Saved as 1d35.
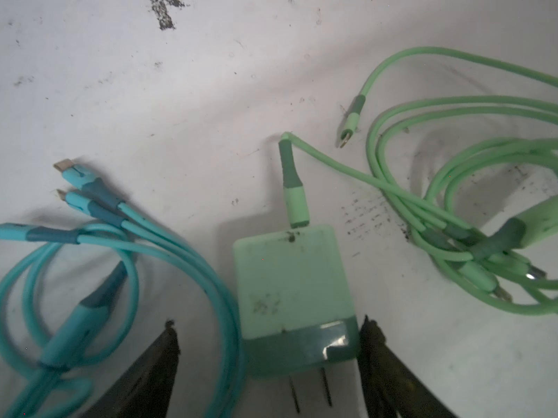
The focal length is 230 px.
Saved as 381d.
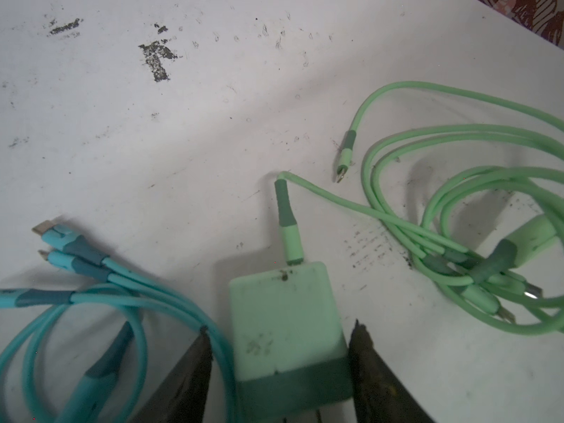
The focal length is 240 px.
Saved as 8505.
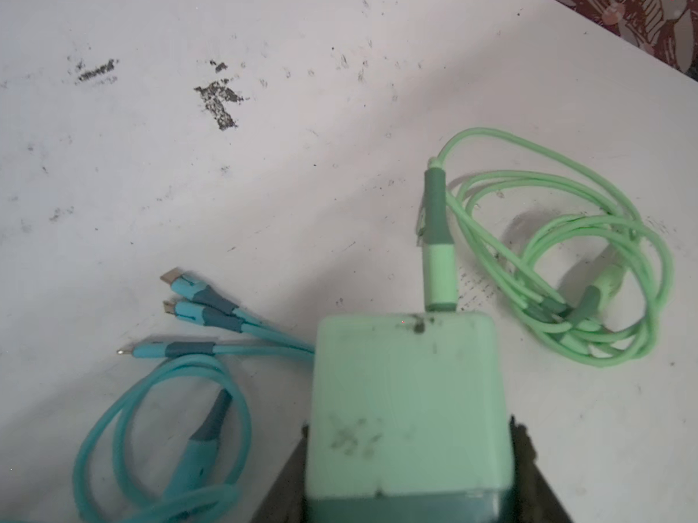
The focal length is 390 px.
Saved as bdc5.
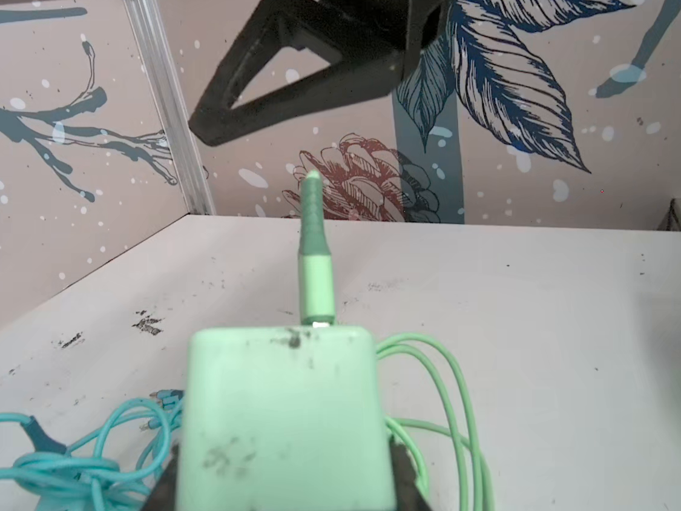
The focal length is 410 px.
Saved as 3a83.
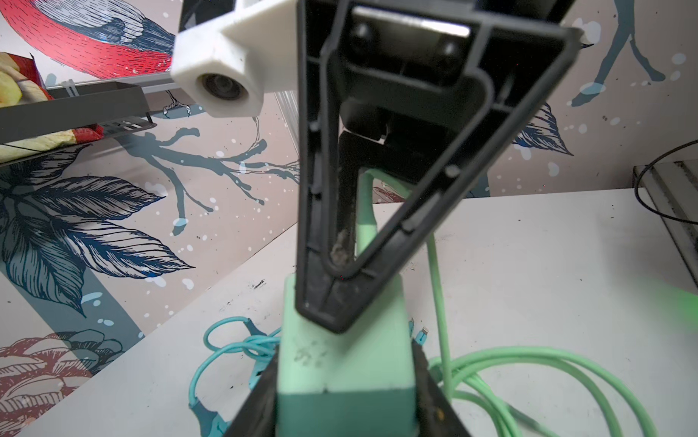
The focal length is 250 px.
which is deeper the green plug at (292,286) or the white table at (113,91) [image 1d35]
the white table
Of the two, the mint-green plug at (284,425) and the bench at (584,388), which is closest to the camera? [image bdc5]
the mint-green plug
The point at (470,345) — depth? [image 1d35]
110 mm
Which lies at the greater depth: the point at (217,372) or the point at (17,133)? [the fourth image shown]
the point at (17,133)
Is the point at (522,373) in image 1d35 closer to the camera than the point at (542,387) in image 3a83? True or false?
true
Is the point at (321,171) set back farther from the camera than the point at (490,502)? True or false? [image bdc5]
true
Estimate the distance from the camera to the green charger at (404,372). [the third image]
80 mm
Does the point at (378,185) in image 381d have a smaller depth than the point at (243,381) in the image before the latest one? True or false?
false
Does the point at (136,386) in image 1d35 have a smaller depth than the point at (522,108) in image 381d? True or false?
true
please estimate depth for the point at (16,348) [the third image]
200 mm
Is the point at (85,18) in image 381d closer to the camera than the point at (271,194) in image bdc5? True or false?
true
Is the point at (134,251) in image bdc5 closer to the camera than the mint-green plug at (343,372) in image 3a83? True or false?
false
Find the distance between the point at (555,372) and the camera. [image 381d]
110 mm
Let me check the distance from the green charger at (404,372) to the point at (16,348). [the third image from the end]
197 mm
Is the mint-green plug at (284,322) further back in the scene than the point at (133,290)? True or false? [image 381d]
false
